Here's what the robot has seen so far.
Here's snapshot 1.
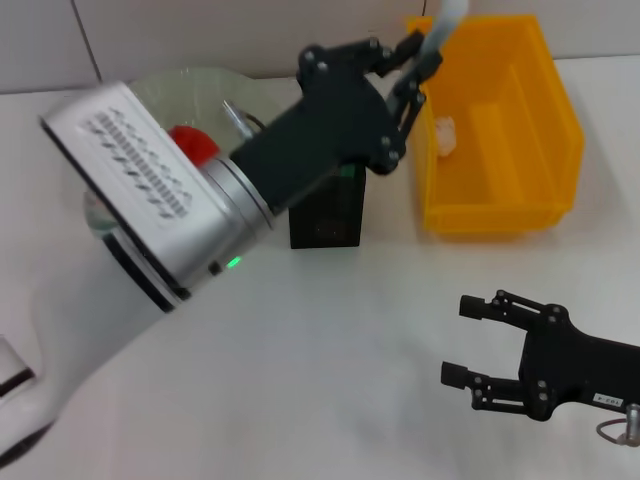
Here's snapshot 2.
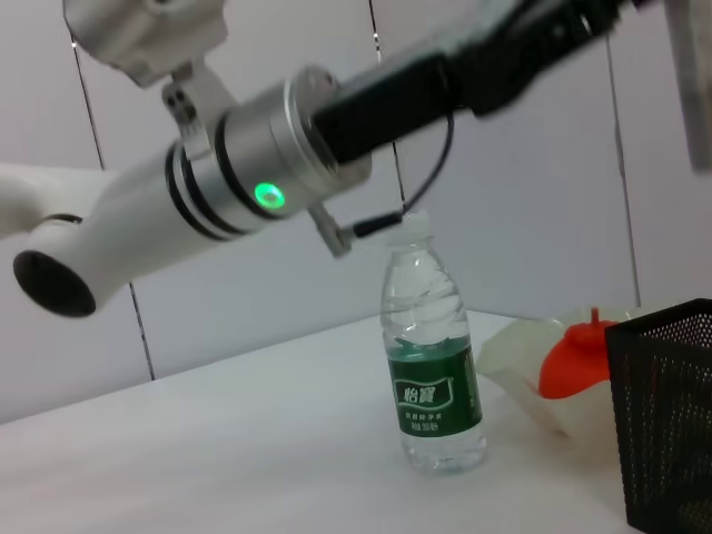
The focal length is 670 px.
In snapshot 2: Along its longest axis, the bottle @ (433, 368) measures 16 cm.
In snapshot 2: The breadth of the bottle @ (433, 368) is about 6 cm.
